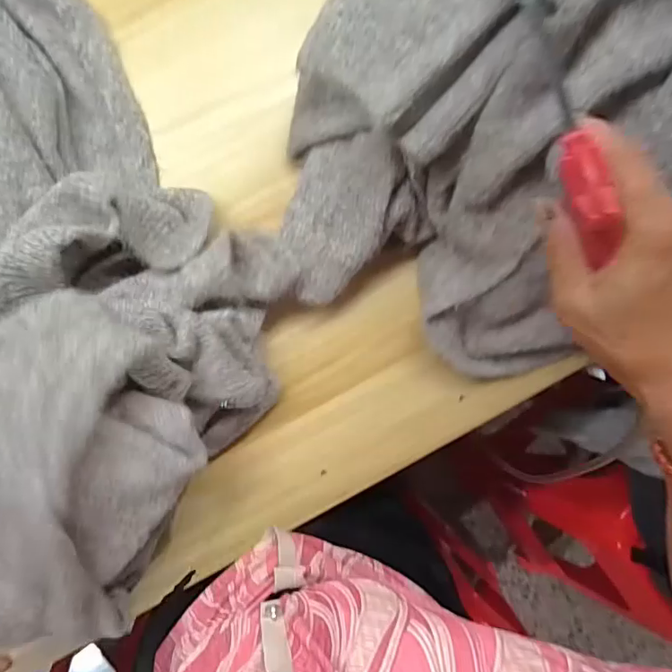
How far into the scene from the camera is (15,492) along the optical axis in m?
0.381

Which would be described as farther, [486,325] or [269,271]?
[486,325]

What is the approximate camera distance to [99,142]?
52.7 centimetres

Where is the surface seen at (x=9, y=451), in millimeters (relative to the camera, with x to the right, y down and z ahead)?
(-261, 92, 376)

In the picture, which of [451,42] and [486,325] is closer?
[451,42]

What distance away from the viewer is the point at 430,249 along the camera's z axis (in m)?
0.573

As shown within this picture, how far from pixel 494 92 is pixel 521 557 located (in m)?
1.262

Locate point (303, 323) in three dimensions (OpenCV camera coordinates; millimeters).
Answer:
(-39, -13, 563)

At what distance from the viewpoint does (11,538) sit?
392 millimetres

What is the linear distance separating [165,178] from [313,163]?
6.39 inches

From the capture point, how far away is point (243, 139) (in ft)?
1.837

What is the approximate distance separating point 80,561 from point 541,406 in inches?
37.58

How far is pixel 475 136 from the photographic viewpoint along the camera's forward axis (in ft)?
1.478

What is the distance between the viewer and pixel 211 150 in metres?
0.557

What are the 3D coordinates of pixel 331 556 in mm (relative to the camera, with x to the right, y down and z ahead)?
(-5, 197, 442)

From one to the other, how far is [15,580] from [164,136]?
457 mm

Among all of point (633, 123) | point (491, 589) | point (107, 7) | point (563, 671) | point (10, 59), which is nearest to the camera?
point (563, 671)

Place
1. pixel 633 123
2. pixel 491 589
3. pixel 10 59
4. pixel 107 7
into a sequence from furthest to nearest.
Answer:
1. pixel 491 589
2. pixel 107 7
3. pixel 10 59
4. pixel 633 123

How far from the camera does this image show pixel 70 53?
514mm

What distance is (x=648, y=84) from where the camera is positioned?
1.283 feet

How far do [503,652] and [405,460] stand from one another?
13.31 inches

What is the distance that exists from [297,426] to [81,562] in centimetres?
25.5

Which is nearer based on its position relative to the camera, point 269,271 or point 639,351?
point 639,351
